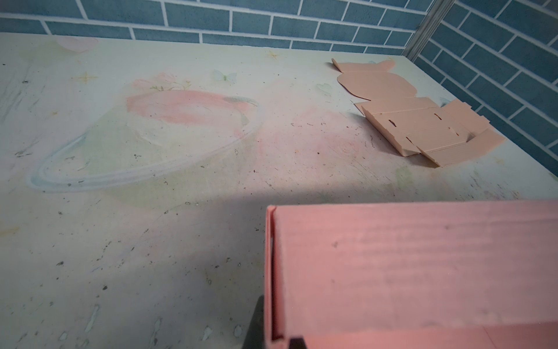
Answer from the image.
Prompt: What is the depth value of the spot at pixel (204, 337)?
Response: 149 mm

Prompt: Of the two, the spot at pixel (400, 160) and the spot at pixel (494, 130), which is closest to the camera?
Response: The spot at pixel (400, 160)

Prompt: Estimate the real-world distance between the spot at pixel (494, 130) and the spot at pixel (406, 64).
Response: 271 mm

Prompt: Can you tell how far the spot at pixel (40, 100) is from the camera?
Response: 241 mm

